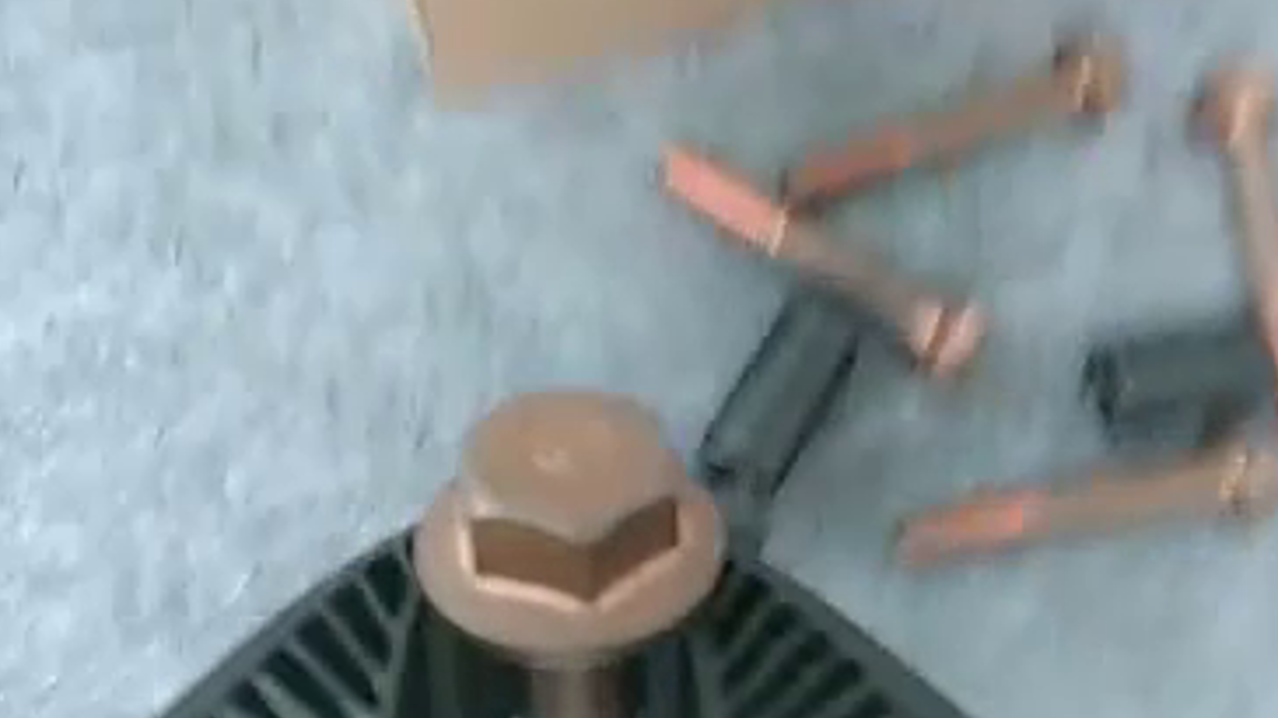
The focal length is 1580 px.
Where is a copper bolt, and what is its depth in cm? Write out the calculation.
Position in the image: (943, 330)
Edge pixels: (668, 182), (975, 351)
Span in the image = sqrt((975 - 668)^2 + (351 - 182)^2) = 350 px
True span: about 7.1 cm
Depth = focal length * true span / span in the image = 1580 * 7.1 / 350 = 32.1 cm
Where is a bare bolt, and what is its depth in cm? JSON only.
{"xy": [1237, 481], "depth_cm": 30.2}
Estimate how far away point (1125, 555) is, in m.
0.311
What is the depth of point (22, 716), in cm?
29.0
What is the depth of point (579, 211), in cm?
32.7
